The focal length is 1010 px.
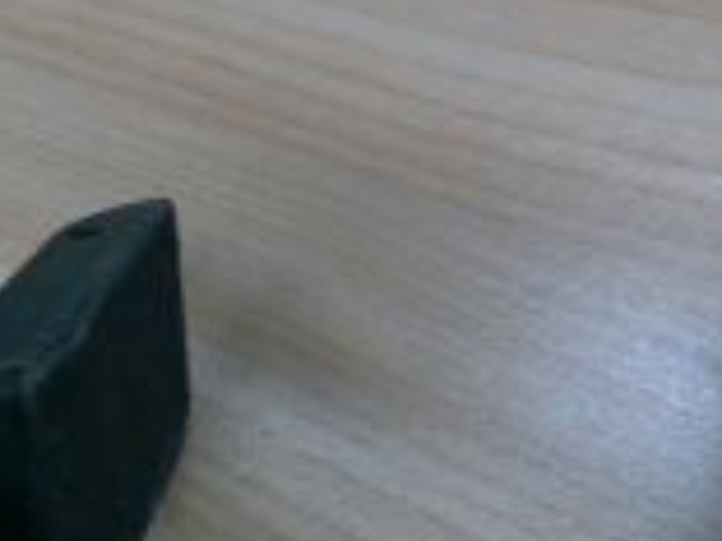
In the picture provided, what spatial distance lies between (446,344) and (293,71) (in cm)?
4.1

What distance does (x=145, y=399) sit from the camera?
84 millimetres

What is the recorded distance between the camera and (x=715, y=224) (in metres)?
0.114

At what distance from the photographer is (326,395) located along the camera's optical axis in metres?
0.107

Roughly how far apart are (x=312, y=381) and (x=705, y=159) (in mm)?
53

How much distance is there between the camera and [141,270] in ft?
0.278

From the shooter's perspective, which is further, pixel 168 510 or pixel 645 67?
pixel 645 67

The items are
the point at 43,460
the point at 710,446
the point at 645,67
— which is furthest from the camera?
the point at 645,67

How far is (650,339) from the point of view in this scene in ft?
0.354

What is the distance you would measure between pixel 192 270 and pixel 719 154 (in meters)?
0.063

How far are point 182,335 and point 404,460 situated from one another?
0.086 ft

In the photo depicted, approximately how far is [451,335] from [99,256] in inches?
1.63

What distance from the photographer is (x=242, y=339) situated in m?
0.111

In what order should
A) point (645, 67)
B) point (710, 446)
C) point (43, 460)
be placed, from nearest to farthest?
point (43, 460) → point (710, 446) → point (645, 67)

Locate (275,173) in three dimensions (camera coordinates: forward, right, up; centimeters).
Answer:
(12.0, -1.0, 1.2)

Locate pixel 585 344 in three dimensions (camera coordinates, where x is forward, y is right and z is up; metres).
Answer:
(0.108, 0.024, -0.008)

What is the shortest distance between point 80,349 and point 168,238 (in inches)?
0.86

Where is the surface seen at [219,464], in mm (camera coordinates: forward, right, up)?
(105, -14, -20)

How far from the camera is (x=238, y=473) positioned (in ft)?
0.341

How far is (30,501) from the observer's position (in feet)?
0.219

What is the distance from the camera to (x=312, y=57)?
0.127m

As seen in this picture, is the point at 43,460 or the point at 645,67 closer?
the point at 43,460
